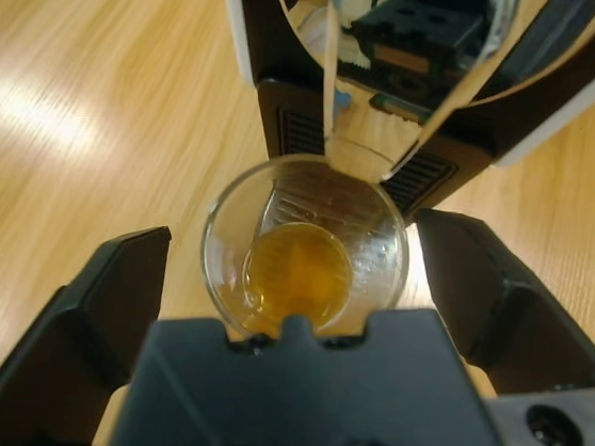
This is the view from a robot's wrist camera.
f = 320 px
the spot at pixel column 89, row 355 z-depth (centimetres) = 7
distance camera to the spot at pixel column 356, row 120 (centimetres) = 7
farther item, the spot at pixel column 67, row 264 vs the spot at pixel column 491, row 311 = spot at pixel column 67, row 264
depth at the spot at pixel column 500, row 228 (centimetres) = 23
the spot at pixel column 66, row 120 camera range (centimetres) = 24
